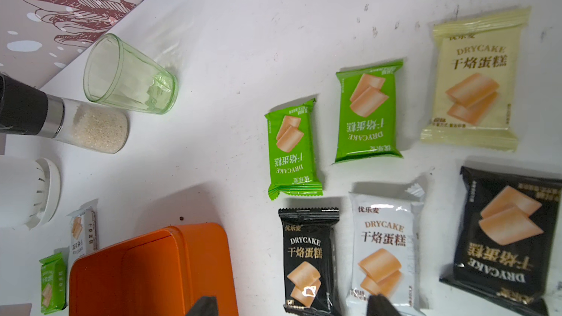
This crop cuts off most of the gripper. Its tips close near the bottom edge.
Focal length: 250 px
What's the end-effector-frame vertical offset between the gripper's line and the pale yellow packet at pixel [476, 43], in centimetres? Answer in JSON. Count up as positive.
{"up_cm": 8.0}
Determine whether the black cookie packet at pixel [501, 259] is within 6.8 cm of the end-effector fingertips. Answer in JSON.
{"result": false}
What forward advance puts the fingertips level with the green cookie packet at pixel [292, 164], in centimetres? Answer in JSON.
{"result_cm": 13.9}
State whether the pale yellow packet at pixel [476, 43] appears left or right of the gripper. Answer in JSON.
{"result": "right"}
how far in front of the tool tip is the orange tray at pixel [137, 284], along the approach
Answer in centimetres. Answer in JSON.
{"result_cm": 15.5}
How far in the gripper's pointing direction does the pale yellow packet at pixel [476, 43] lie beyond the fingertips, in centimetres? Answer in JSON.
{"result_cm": 12.7}
